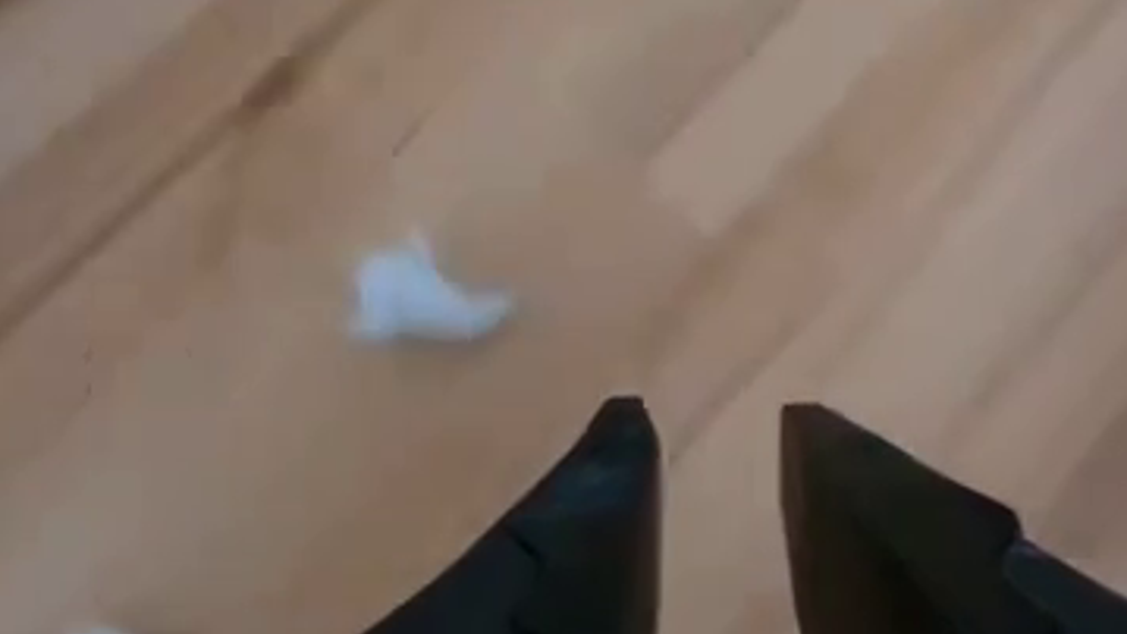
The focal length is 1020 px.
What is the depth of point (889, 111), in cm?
23.0
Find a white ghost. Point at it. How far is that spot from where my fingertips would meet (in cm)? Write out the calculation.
Where the fingertips would meet: at (745, 456), depth ≈ 11.0 cm
White ghost: at (415, 306), depth ≈ 20.2 cm
Ahead = object depth − fingertip depth = 20.2 − 11.0 = 9.2 cm
Right of the fingertips ≈ -5.7 cm
Down from the fingertips ≈ -1.4 cm
Distance = √(ahead² + right² + down²) = √(9.2² + (-5.7)² + (-1.4)²) = 10.9 cm
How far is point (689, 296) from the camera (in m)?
0.216
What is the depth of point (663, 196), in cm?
21.9
